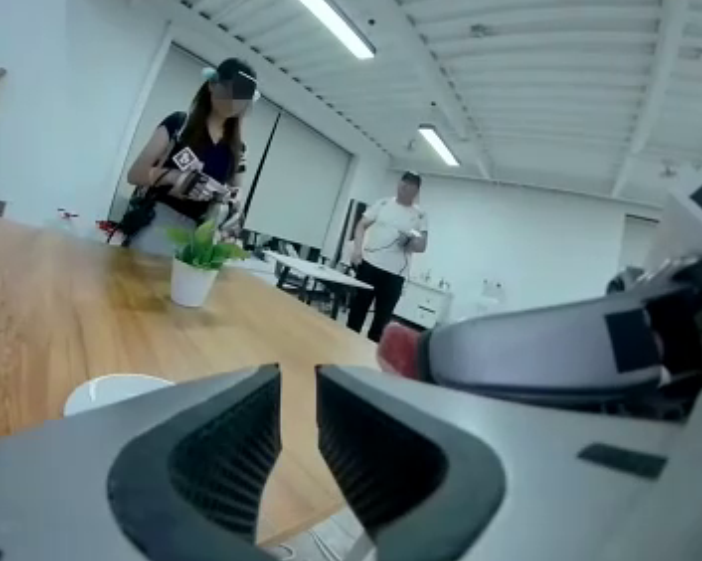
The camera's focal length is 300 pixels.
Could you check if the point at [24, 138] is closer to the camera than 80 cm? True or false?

false

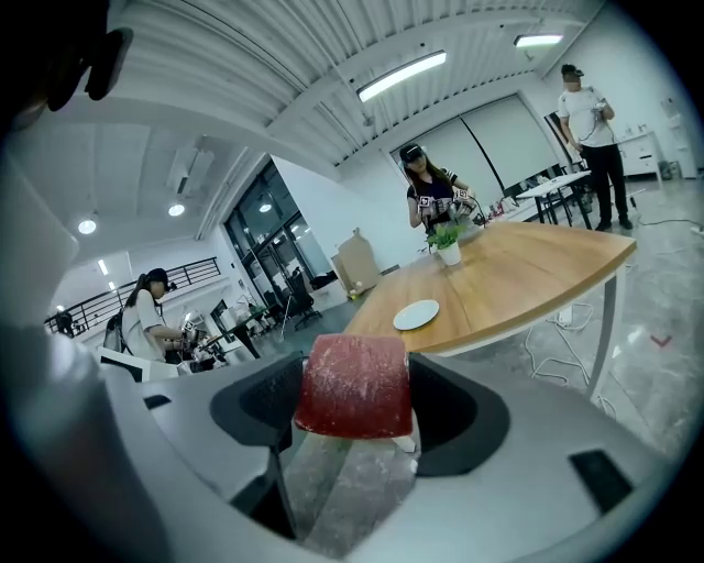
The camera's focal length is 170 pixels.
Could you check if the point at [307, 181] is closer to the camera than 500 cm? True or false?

true

